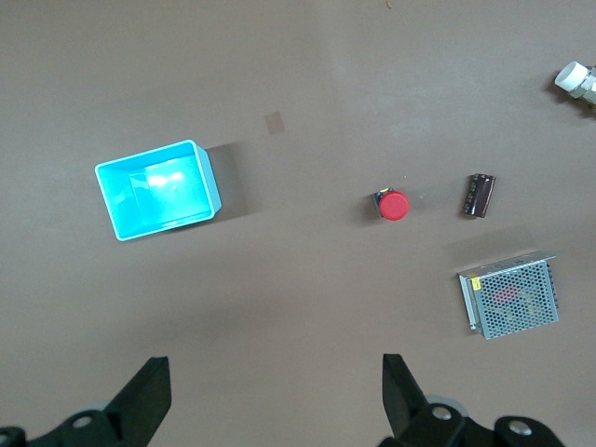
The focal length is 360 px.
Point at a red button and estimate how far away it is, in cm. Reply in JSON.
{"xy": [394, 204], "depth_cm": 46.9}
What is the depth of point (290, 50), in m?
0.521
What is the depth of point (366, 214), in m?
0.551
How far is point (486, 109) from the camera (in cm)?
52.2
